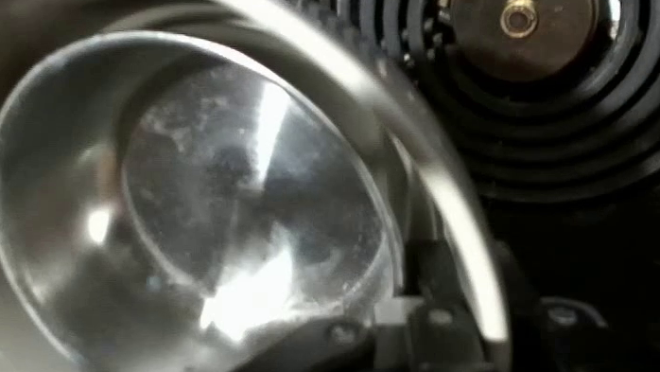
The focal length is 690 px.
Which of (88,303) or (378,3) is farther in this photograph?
(378,3)

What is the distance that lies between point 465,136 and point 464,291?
8.79 inches

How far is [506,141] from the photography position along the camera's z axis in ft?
1.158

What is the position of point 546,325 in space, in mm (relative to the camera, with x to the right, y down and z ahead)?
(40, 26, 127)

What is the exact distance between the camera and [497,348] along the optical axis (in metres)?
0.139

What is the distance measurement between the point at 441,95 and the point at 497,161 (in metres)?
0.047

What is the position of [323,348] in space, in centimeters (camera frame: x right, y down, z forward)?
(-0.1, 2.7, 11.5)

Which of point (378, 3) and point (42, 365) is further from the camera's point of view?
point (378, 3)

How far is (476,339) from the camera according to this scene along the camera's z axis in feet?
0.395

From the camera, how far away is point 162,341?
24.5cm

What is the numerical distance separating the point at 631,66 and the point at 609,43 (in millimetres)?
15

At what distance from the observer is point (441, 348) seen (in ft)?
0.376

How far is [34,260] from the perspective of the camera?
0.230m

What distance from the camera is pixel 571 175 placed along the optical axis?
1.136ft

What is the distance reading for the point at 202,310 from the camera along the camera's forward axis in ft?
0.813

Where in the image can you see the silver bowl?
[186, 228]

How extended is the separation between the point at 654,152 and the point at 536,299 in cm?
22.6

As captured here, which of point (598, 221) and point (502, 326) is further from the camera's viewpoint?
point (598, 221)
